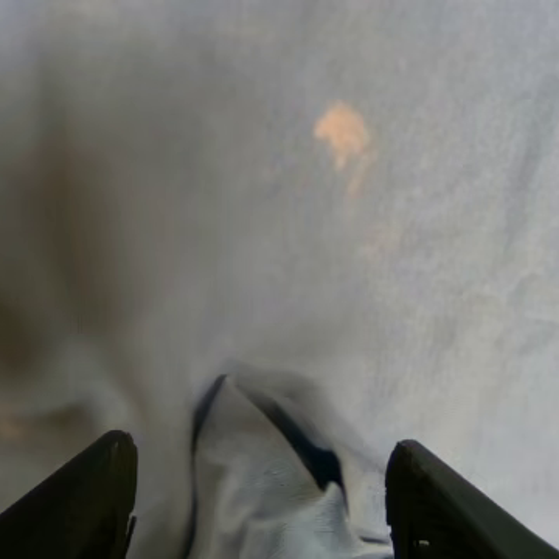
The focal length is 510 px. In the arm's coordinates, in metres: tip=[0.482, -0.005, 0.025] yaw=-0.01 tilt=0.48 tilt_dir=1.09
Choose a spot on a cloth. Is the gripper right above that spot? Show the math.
Cloth: at (399, 199)
Spot straight below the gripper: (232, 411)
Error right in the image ≈ 0.044 m
Error up in the image ≈ 0.053 m
Image right, in the arm's axes = (cos(yaw), sin(yaw)) = (cos(-0.01), sin(-0.01)) = (1.000, -0.010)
Image up, in the arm's axes = (-sin(yaw), cos(yaw)) = (0.010, 1.000)
Move = error right × image right + error up × image up = 0.044 × (1.000, -0.010) + 0.053 × (0.010, 1.000) = (0.045, 0.053) m
Goal = tip + move = (0.482, -0.005) + (0.045, 0.053) = (0.527, 0.048) m
Length of the move = √(0.045² + 0.053²) = 0.070 m
Lined up (within 0.02 m)? 0.070 ≥ 0.02, so no
